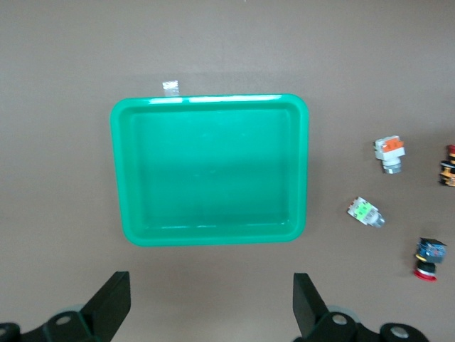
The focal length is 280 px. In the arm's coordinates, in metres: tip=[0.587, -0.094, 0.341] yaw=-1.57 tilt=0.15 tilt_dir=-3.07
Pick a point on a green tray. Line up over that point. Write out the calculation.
Green tray: pixel (210, 236)
Spot straight below the gripper: (221, 163)
Offset right in the picture ≈ -0.024 m
Offset up in the picture ≈ -0.133 m
Picture right, in the arm's axes = (cos(yaw), sin(yaw)) = (cos(-1.57), sin(-1.57)) = (0.001, -1.000)
Picture up, in the arm's axes = (-sin(yaw), cos(yaw)) = (1.000, 0.001)
Move = offset right × picture right + offset up × picture up = -0.024 × (0.001, -1.000) + (-0.133) × (1.000, 0.001) = (-0.133, 0.024) m
Goal = tip + move = (0.587, -0.094) + (-0.133, 0.024) = (0.454, -0.070) m
Distance to move = √((-0.133)² + 0.024²) = 0.135 m
Lined up before the move (within 0.02 m)? 0.135 ≥ 0.02, so no
